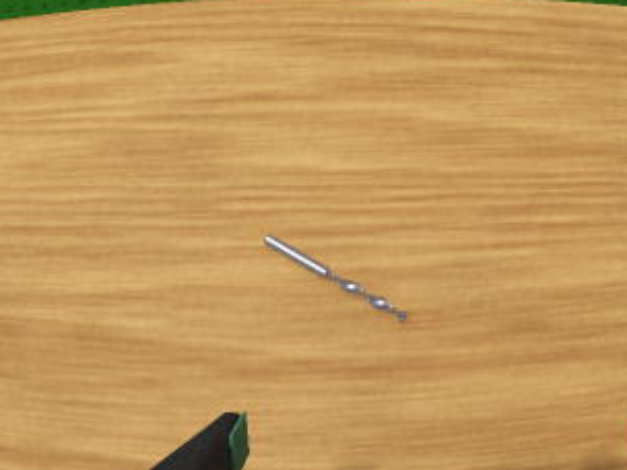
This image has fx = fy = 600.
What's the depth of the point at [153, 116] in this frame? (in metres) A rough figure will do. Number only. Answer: 0.33
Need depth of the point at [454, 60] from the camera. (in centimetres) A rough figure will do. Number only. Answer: 33
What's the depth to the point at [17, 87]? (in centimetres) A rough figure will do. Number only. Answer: 34
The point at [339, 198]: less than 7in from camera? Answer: no
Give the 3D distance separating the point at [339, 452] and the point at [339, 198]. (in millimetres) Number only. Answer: 125
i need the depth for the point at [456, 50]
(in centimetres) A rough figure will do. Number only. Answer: 33
